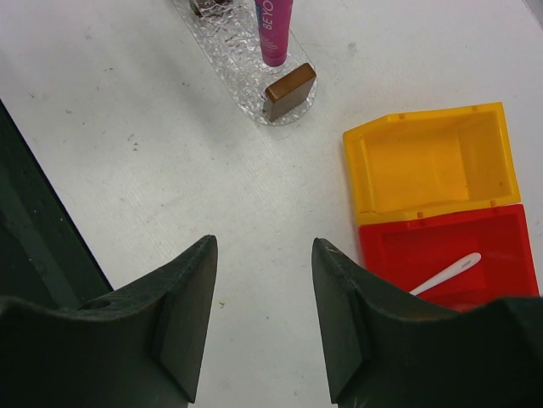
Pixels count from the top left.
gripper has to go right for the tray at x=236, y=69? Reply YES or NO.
NO
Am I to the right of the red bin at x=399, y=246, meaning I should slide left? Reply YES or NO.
NO
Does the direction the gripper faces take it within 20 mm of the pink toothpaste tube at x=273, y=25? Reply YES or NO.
YES
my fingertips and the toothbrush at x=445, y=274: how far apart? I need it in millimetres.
The gap is 355 mm.
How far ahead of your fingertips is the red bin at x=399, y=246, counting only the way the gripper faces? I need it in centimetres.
15.6 cm ahead.
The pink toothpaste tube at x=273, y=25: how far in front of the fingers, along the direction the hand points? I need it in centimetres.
Roughly 24.2 cm.
